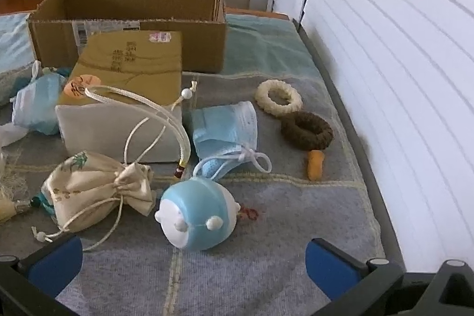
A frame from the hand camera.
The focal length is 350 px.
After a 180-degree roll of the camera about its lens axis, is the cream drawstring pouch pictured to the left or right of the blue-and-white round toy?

right

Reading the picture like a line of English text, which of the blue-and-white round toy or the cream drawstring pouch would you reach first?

the cream drawstring pouch

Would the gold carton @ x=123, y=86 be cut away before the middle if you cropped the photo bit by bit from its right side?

no

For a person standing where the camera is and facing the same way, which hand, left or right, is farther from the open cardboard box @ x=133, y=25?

right

